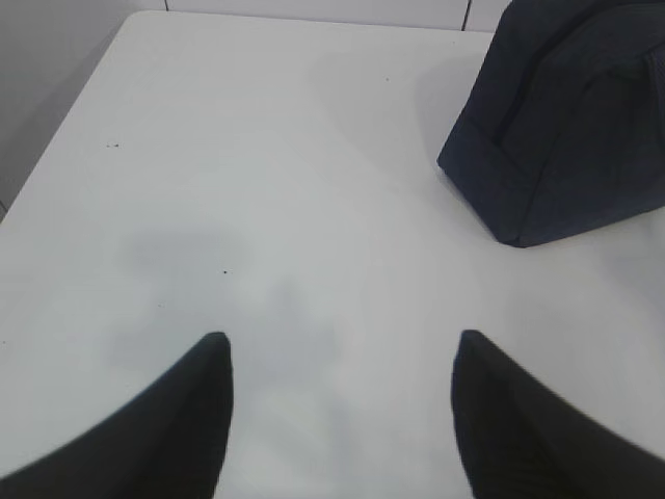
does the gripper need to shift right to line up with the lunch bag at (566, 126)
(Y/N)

Y

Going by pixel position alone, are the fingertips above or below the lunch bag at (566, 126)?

below

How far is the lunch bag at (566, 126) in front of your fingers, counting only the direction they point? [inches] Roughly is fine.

11

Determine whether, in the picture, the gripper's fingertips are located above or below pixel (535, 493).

above

